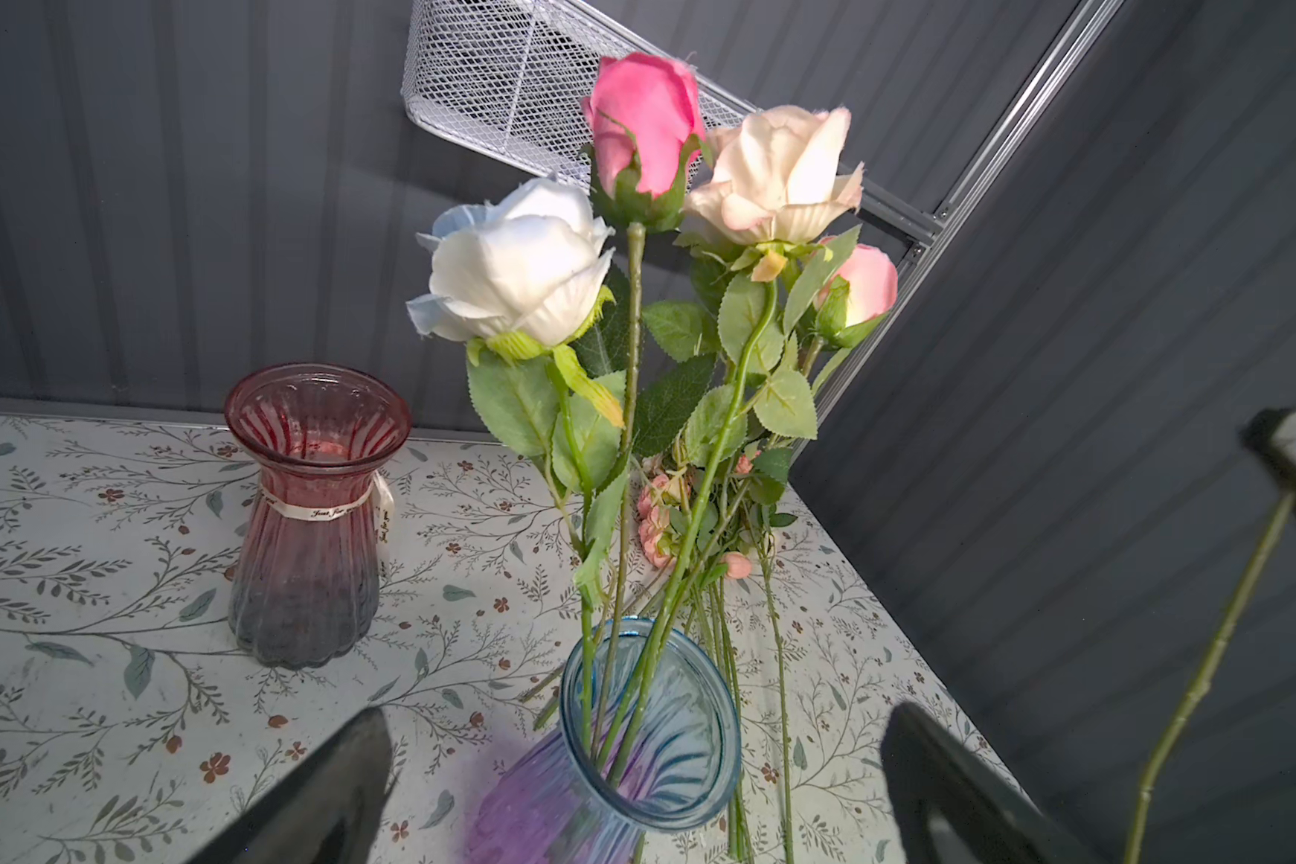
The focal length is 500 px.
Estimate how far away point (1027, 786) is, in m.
0.680
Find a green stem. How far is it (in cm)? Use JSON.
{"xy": [653, 649], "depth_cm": 28.7}
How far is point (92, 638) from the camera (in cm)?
36.0
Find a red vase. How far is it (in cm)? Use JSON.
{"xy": [316, 420], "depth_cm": 34.9}
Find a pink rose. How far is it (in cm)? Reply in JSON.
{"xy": [643, 94], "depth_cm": 19.2}
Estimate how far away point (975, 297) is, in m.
0.768
